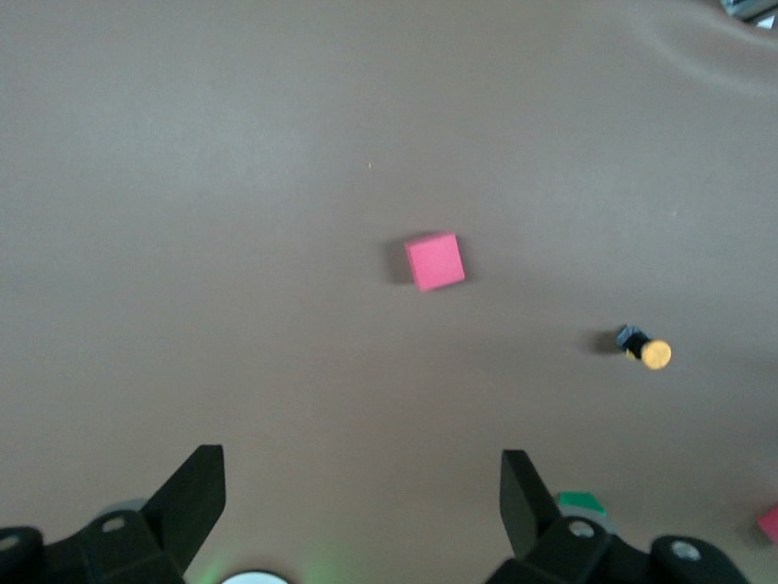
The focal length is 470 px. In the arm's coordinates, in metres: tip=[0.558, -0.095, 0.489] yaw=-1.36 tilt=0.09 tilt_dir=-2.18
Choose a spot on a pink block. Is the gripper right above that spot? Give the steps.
Pink block: at (435, 262)
Where the gripper would land: (363, 288)
Offset right in the image: about 0.091 m
Offset up in the image: about 0.039 m
Image right, in the arm's axes = (cos(yaw), sin(yaw)) = (cos(-1.36), sin(-1.36)) = (0.209, -0.978)
Image up, in the arm's axes = (-sin(yaw), cos(yaw)) = (0.978, 0.209)
Move = offset right * image right + offset up * image up = 0.091 * (0.209, -0.978) + 0.039 * (0.978, 0.209) = (0.057, -0.081) m
Goal = tip + move = (0.558, -0.095) + (0.057, -0.081) = (0.615, -0.176) m
Distance to move = sqrt(0.057^2 + (-0.081)^2) = 0.099 m
Lined up (within 0.02 m)? 0.099 >= 0.02, so no
